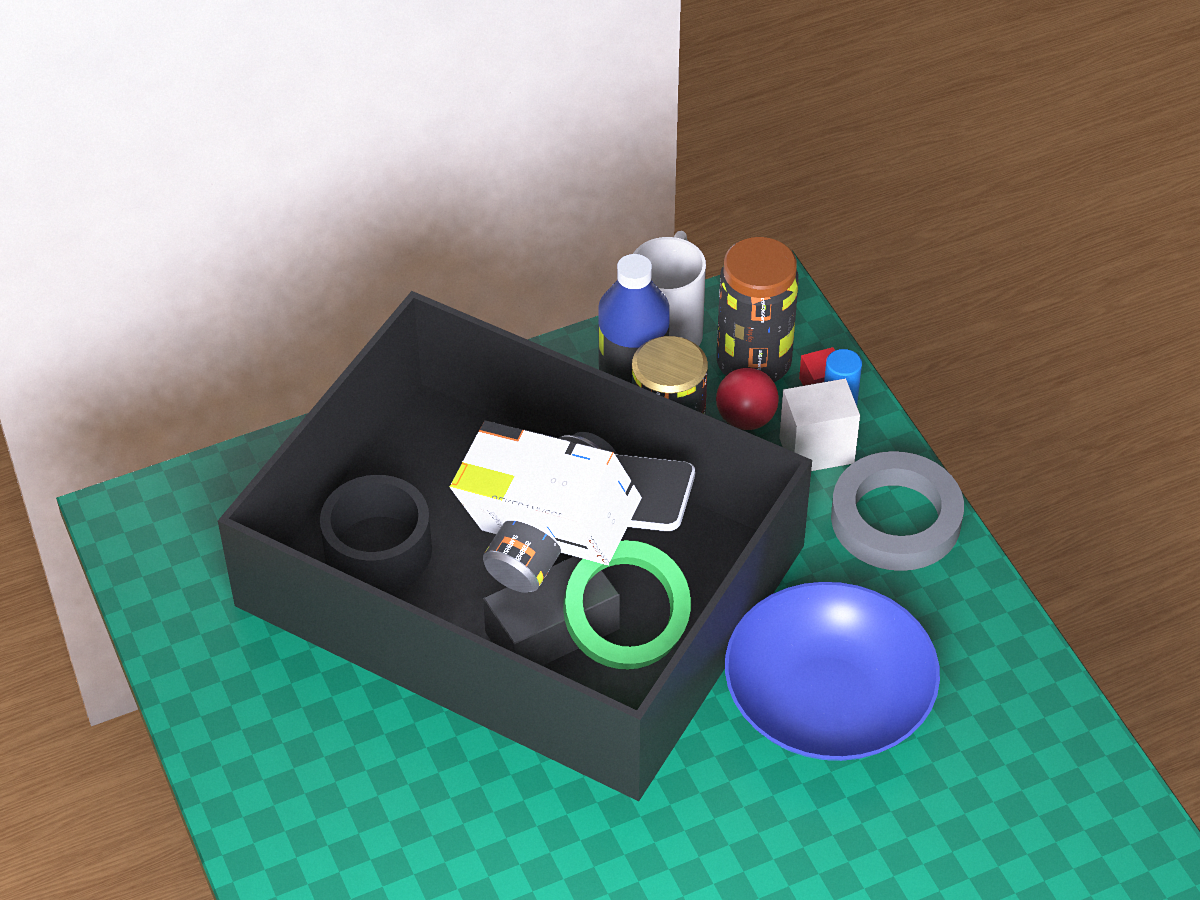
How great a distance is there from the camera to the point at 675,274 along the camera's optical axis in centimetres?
231.3

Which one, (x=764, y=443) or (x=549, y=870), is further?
(x=764, y=443)

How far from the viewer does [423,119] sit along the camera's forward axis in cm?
246.2

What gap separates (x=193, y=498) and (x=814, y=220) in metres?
1.494

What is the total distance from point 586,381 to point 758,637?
27.3 centimetres

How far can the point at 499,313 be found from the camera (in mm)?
2724

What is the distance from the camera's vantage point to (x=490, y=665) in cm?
197.2

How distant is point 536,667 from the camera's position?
1.943 m

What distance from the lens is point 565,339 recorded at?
7.635 feet

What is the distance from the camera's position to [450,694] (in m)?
2.041

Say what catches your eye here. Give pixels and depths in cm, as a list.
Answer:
- block [820,423]: 217.4 cm

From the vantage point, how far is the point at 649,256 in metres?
2.290

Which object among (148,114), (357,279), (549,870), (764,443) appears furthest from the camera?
(357,279)

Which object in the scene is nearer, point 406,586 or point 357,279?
point 406,586

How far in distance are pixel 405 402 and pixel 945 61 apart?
1.683m

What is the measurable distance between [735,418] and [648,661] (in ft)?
0.958

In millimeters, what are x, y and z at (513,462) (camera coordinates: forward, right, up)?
(2020, -71, -10)

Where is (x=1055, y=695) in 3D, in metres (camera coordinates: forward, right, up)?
(2.068, 0.383, -0.206)
